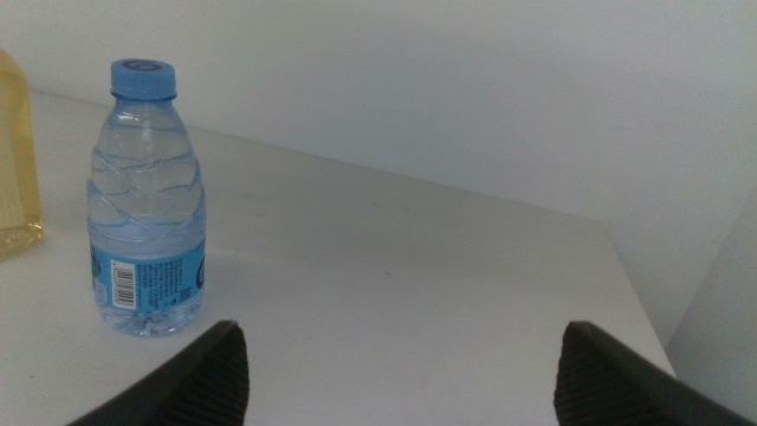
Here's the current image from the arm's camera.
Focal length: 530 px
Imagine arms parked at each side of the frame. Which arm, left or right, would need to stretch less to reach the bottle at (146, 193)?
Left.
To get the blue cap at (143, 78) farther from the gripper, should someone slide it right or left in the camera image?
Left.
